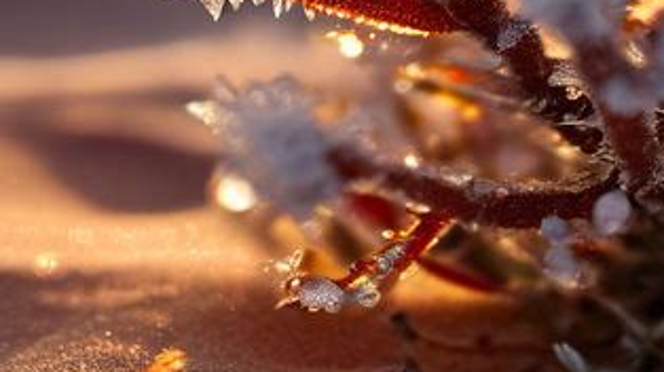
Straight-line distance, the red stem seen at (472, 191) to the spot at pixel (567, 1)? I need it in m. The vector from the red stem seen at (472, 191) to the spot at pixel (567, 1) has a length of 0.040m.
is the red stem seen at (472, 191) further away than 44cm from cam No.
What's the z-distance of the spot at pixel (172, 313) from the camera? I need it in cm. In camera coordinates, the spot at pixel (172, 313) has a depth of 32.6cm.
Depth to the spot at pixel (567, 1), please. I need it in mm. The distance from the camera to the spot at pixel (567, 1) is 249mm.
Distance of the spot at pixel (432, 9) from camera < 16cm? No.
